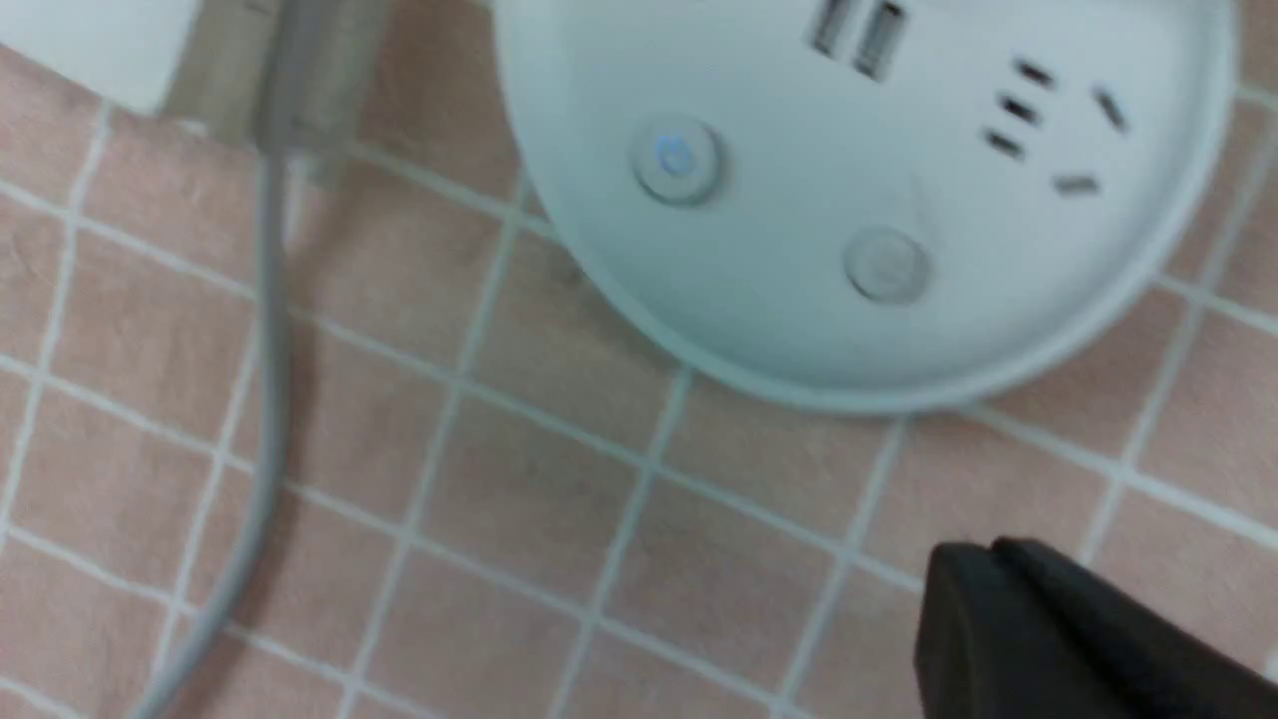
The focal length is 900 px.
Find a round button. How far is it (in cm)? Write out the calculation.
Location: (885, 258)
Endpoints: (851, 241), (922, 292)
Span in pixels = √((922 − 851)² + (292 − 241)²) = 87 px
Physical span ≈ 1.6 cm
Distance = focal length × physical span ÷ span in pixels = 900 × 1.6 ÷ 87 = 16.6 cm
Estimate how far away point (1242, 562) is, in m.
0.199
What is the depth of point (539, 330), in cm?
20.4
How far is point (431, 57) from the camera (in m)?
0.198
